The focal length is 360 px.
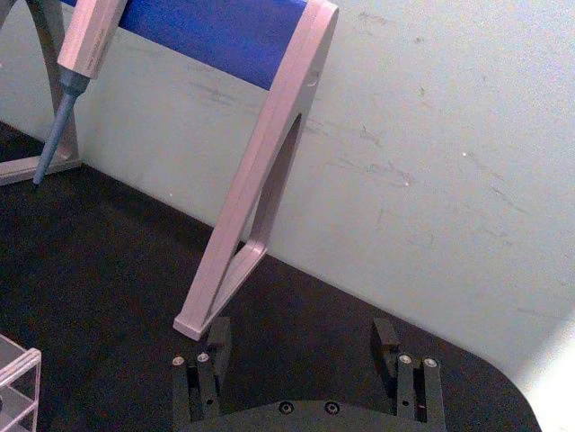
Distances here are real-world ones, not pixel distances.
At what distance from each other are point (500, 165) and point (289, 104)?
0.23m

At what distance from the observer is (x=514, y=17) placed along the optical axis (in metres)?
0.31

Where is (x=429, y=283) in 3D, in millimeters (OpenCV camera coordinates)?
(168, 79, 410)

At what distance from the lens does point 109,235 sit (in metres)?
0.38

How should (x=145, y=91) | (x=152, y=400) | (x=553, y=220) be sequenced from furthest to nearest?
(x=145, y=91) → (x=553, y=220) → (x=152, y=400)

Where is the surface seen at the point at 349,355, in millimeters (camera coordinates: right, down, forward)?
(63, 136, 347)

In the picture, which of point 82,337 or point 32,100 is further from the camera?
point 32,100

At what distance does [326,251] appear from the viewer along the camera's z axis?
0.43 m

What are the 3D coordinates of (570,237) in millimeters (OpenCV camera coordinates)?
(289, 21, 355)

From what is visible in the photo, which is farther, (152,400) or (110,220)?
(110,220)

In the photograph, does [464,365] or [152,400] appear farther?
[464,365]

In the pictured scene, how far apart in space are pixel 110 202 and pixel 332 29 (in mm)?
323

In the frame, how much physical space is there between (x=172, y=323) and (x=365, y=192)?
0.24 m

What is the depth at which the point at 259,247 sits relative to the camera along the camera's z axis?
41.7cm

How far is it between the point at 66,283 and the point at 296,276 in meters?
0.24

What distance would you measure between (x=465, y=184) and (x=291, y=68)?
22.7 centimetres

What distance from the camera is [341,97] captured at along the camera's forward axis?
0.37 m

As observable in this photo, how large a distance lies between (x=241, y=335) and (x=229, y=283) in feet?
0.18

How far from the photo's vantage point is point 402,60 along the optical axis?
0.34 metres

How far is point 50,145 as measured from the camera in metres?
0.29

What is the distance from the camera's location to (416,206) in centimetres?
38.6

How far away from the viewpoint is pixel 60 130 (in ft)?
0.94

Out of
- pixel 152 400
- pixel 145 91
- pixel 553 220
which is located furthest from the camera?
pixel 145 91
